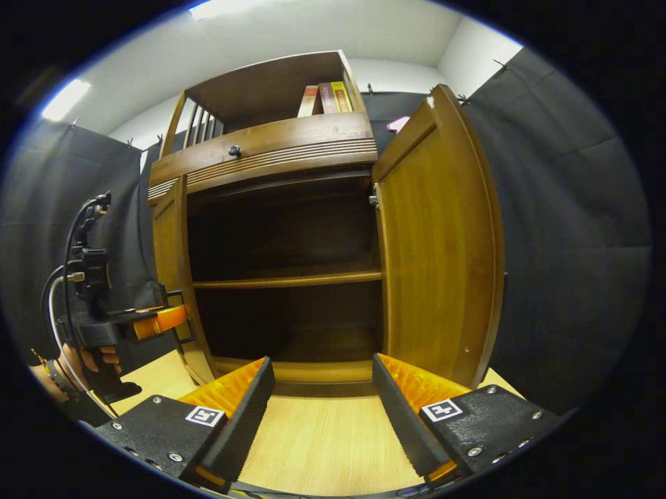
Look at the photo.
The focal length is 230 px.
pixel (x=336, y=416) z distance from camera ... 40.7cm
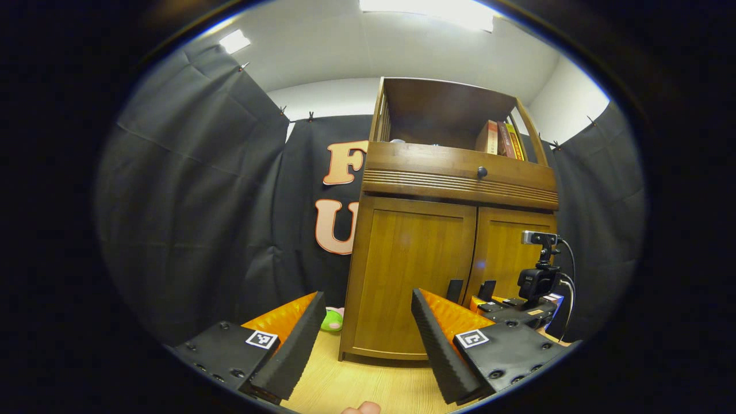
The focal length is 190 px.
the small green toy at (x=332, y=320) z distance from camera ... 58.4cm
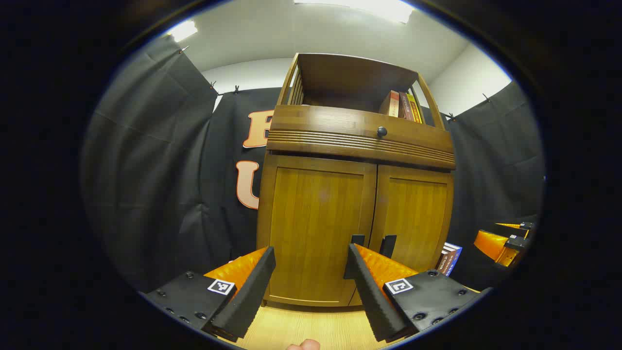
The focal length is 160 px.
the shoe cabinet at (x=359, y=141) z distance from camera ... 35.5cm
